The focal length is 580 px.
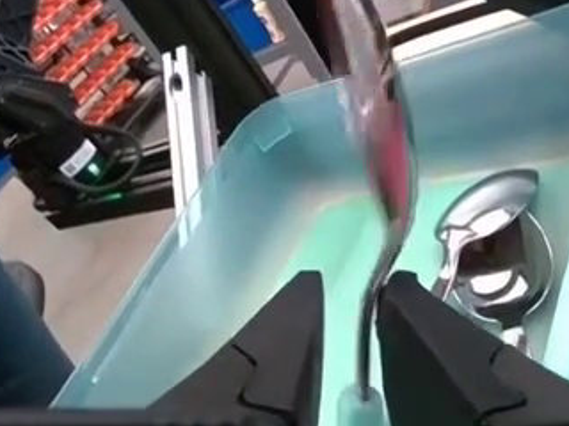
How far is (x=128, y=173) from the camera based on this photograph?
473 millimetres

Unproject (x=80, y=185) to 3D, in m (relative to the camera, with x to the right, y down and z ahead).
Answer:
(-0.172, -0.024, 0.487)

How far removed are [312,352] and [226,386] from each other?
16mm

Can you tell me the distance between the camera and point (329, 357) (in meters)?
0.241

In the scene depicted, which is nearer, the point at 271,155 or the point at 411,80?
the point at 411,80

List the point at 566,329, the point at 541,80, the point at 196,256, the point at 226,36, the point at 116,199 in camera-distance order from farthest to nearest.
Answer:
the point at 116,199 > the point at 226,36 > the point at 196,256 > the point at 541,80 > the point at 566,329

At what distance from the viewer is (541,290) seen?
0.671 ft

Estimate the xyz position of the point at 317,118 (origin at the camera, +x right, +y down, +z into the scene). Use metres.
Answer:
(0.017, -0.048, 0.292)

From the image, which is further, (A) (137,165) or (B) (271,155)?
(A) (137,165)

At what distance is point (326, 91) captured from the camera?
0.920 feet

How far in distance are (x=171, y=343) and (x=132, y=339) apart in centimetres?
1.9

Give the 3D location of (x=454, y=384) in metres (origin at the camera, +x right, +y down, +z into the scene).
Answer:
(0.019, 0.019, 0.066)

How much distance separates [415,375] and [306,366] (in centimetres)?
1.8

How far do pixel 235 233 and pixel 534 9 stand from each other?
16.4 centimetres

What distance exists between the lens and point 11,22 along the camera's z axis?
472 millimetres

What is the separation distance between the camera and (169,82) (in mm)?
320

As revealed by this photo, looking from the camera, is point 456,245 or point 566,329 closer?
point 566,329

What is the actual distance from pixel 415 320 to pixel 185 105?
0.832 feet

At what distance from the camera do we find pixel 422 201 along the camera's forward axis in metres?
0.276

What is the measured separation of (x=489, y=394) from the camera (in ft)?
0.203

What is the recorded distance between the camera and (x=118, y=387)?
0.235 metres

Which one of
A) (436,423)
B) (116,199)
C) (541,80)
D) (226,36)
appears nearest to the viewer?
(436,423)

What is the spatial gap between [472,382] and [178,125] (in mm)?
273
